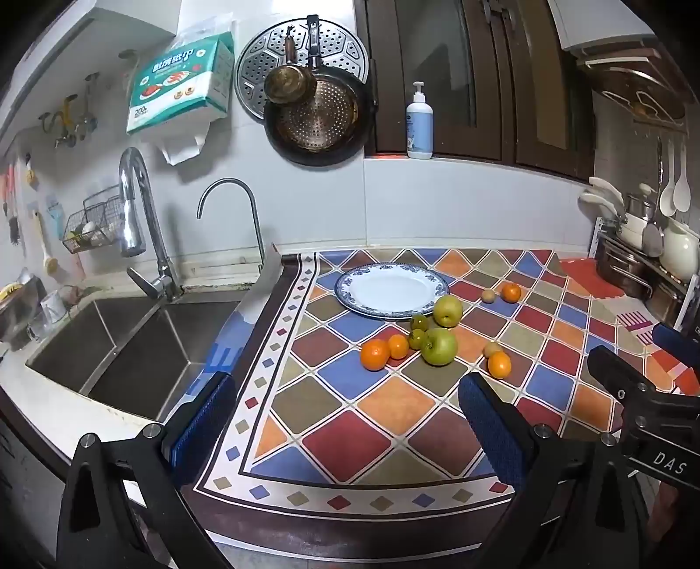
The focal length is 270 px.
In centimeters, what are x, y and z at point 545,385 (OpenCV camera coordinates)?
(26.4, 13.1, 27.4)

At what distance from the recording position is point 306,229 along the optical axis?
61.3cm

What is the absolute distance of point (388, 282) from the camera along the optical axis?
548mm

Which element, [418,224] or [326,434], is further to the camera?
[418,224]

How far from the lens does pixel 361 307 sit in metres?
0.454

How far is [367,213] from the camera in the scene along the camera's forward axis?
59.6 centimetres

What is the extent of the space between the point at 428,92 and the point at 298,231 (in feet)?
1.579

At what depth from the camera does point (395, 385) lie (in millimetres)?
311

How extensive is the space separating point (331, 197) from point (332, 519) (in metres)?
0.572

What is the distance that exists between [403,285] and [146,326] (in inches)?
23.16

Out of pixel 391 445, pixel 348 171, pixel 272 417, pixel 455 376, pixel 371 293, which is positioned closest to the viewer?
pixel 391 445

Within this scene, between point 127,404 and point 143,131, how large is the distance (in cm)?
57.6

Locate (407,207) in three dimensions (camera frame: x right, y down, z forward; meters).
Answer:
(0.130, -0.175, 0.587)

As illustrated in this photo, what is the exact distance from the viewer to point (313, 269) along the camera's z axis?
62.1 centimetres

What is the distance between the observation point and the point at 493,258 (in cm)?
59.1

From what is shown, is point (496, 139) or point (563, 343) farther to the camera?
point (496, 139)

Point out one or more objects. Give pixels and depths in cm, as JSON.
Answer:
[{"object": "steel sink", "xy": [127, 350], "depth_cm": 41.7}, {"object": "blue-rimmed white plate", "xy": [392, 290], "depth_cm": 52.0}]

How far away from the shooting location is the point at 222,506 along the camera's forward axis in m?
0.165
